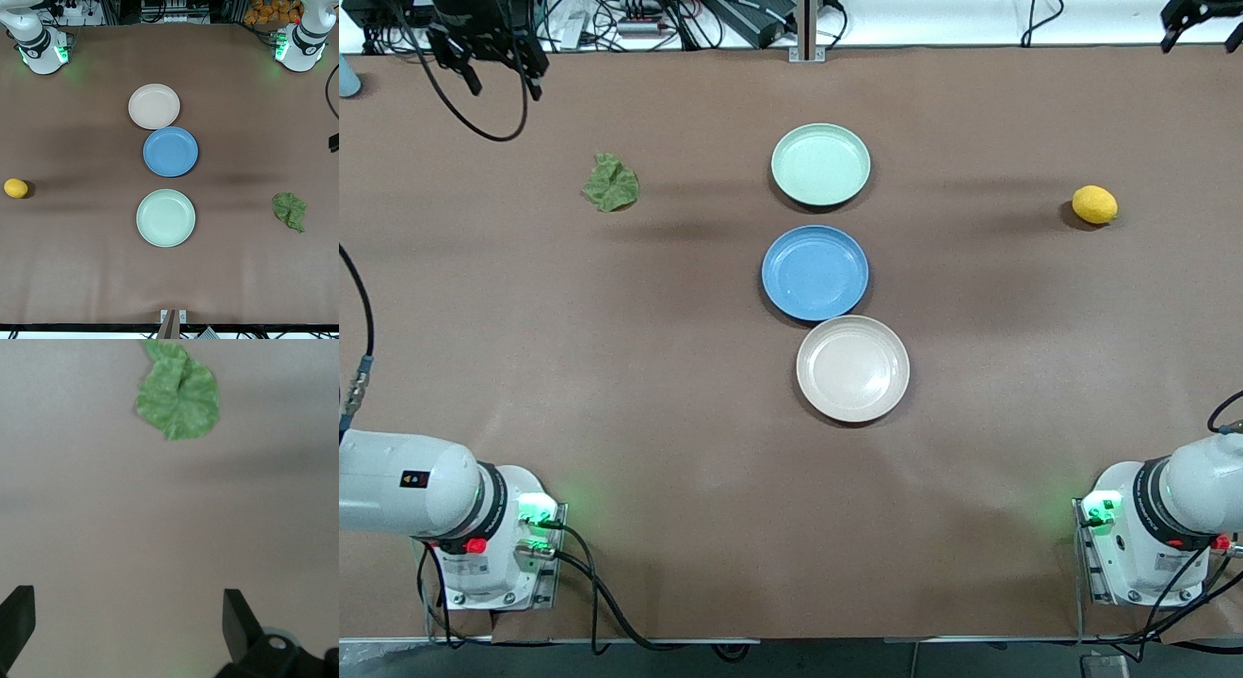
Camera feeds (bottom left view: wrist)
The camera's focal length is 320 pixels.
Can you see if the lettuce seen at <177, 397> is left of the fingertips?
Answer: Nope.
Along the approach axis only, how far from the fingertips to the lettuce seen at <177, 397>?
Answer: 28.0 cm.
